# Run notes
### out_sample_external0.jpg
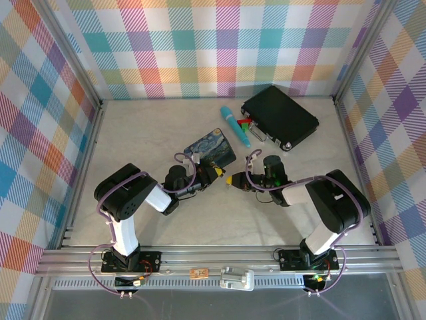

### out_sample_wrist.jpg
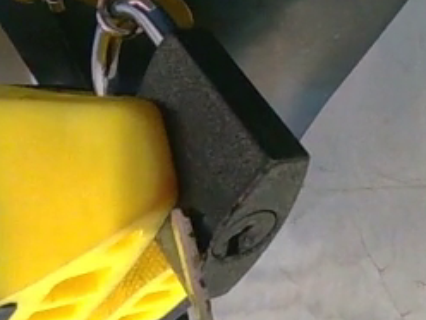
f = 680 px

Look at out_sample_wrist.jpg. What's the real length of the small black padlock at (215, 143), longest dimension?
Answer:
3.4cm
